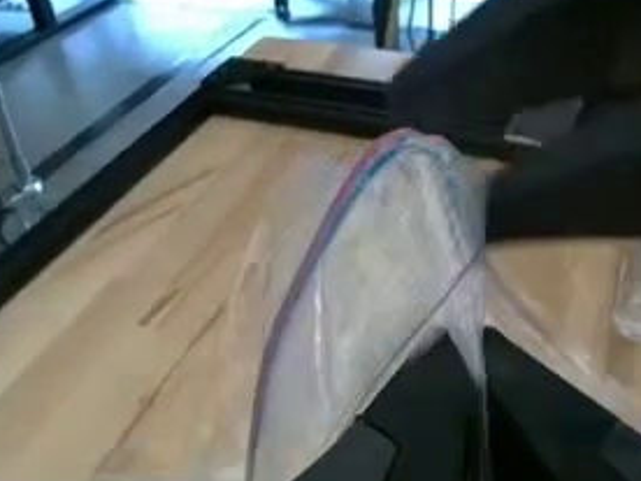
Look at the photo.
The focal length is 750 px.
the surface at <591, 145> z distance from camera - 0.11m
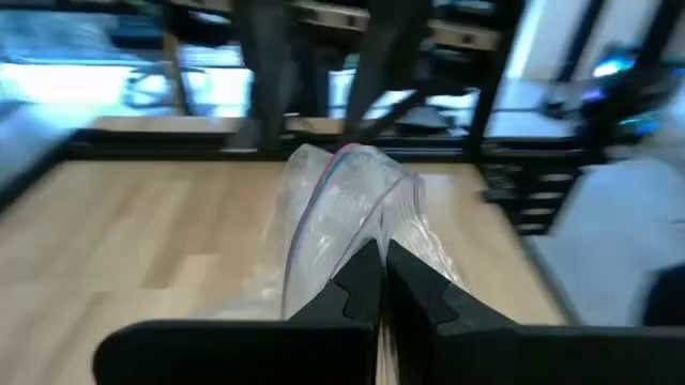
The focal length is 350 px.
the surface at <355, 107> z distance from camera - 0.14m
